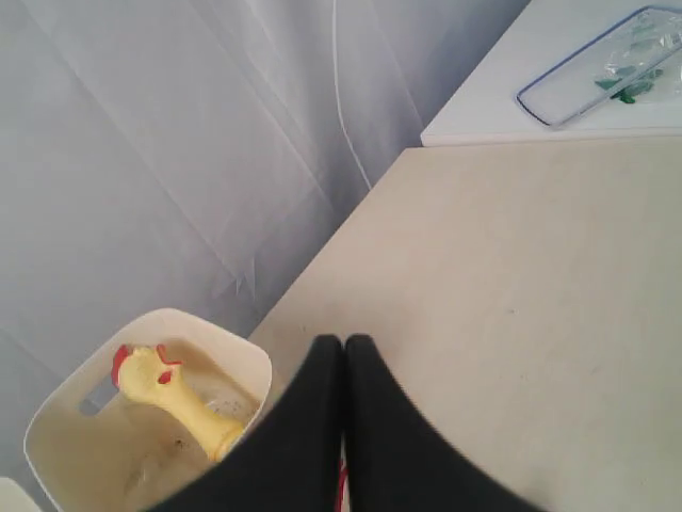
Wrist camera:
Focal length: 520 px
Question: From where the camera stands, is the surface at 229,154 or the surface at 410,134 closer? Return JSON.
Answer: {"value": "surface at 229,154"}

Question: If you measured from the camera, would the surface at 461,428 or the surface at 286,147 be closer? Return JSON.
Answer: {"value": "surface at 461,428"}

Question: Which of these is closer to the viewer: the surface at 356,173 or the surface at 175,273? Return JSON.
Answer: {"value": "surface at 175,273"}

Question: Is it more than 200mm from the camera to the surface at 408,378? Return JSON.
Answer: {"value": true}

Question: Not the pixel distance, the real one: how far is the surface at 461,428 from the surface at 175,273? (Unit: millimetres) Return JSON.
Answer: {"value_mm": 440}

